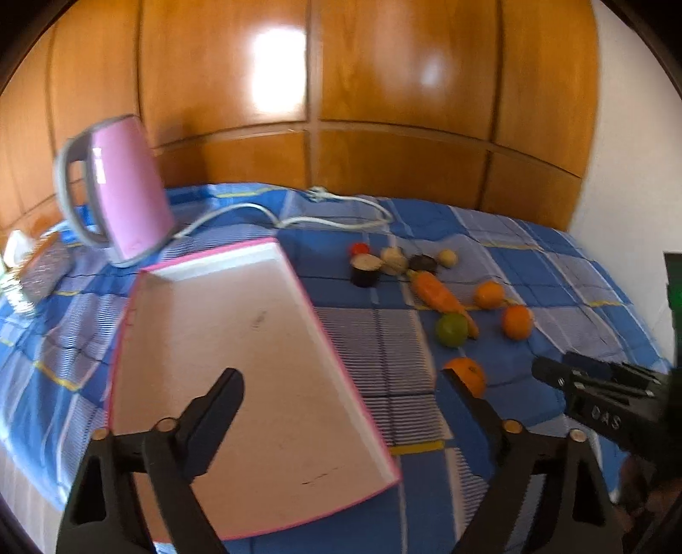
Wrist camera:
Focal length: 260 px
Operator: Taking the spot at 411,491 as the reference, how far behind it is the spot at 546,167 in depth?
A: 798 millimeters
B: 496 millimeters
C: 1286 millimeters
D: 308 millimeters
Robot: D
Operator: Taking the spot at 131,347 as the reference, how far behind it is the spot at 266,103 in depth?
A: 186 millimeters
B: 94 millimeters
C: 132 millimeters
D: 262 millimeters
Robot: A
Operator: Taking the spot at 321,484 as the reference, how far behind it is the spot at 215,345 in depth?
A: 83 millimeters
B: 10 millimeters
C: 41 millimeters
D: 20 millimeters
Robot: A
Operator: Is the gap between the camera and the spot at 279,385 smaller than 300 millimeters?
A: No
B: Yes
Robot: B
